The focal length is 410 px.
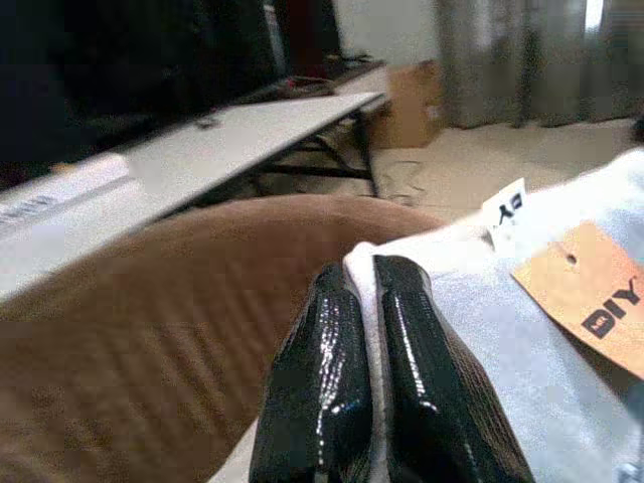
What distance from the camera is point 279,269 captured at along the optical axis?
0.575 metres

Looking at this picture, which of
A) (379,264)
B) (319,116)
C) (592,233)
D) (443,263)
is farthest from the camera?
(319,116)

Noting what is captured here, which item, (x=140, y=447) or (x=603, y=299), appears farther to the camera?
(x=140, y=447)

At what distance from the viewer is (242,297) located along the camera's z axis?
0.570 metres

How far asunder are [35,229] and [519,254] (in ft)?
3.134

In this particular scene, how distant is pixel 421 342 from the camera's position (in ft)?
0.217

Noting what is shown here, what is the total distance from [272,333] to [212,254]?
138 mm

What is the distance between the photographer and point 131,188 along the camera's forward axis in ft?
3.021

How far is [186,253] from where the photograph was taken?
1.899 ft

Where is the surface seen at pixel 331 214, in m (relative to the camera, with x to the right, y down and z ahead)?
(0.008, -0.038, 0.592)

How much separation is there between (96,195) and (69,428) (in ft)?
1.976

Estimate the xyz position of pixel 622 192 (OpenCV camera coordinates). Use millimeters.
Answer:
(118, -19, 164)

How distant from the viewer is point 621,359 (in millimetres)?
122

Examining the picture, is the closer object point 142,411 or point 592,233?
point 592,233

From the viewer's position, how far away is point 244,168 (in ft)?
2.731

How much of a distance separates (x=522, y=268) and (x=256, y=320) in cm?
47.1

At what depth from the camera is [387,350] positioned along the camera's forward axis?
2.69 inches

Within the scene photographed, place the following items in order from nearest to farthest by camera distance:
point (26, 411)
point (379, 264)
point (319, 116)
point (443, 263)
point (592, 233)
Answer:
point (379, 264)
point (443, 263)
point (592, 233)
point (26, 411)
point (319, 116)

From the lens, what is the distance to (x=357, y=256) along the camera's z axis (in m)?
0.095

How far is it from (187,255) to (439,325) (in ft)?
1.806

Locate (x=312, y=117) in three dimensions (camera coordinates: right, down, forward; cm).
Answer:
(-3.4, -31.9, 106.0)

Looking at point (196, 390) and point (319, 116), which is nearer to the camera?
point (196, 390)

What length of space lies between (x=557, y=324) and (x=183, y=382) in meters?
0.518
